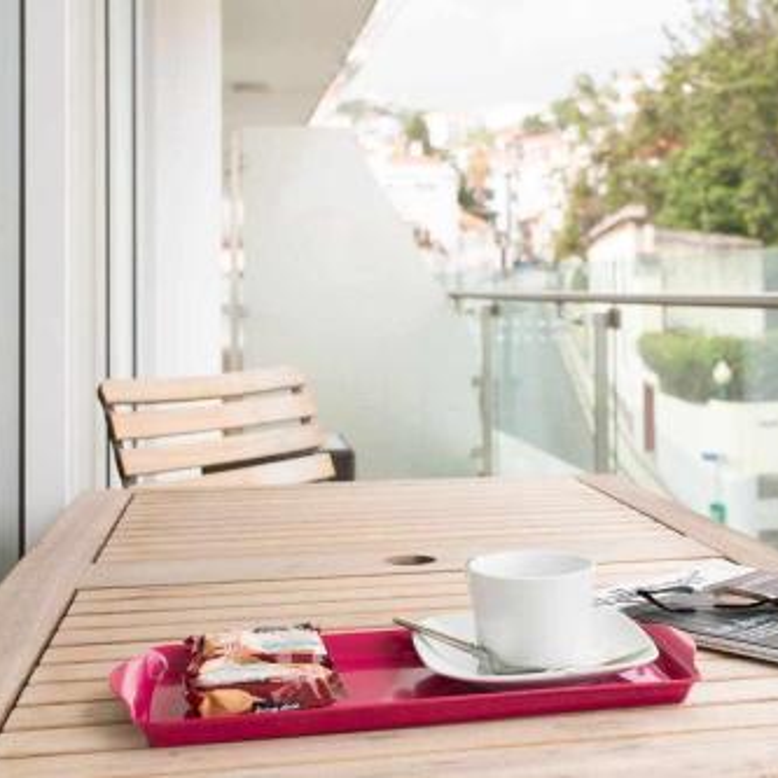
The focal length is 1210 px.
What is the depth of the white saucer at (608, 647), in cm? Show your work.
Edges: (413, 647), (655, 643)
Physical span ~ 14.5 cm
Apparent span = sqrt((655 - 413)**2 + (647 - 643)**2) = 242 px
Distance = focal length * physical span / apparent span = 1210 * 14.5 / 242 = 72.5 cm
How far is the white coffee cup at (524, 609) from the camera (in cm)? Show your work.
Edges: (471, 606), (596, 606)
Physical span ~ 7.2 cm
Apparent span = 596 - 471 = 125 px
Distance = focal length * physical span / apparent span = 1210 * 7.2 / 125 = 69.7 cm
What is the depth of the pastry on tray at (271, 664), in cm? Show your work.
Edges: (184, 683), (334, 670)
Physical span ~ 8.2 cm
Apparent span = sqrt((334 - 184)**2 + (683 - 670)**2) = 151 px
Distance = focal length * physical span / apparent span = 1210 * 8.2 / 151 = 65.7 cm
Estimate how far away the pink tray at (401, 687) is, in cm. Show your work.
Edges: (120, 698), (694, 657)
Physical span ~ 31.6 cm
Apparent span = sqrt((694 - 120)**2 + (698 - 657)**2) = 575 px
Distance = focal length * physical span / apparent span = 1210 * 31.6 / 575 = 66.5 cm
